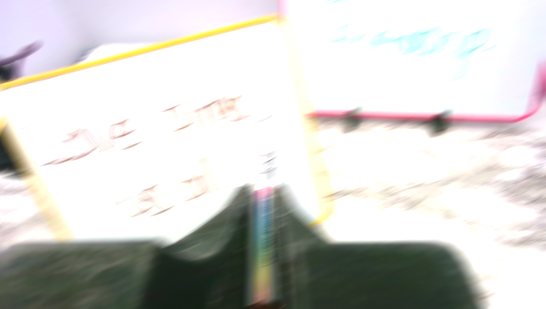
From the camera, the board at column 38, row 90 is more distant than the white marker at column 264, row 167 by 152 mm.
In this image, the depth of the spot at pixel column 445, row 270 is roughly 31 mm.
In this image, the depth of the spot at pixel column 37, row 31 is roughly 726 mm.
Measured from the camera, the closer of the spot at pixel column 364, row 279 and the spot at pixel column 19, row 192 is the spot at pixel column 364, row 279.
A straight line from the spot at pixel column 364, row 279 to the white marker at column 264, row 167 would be 127 mm long.
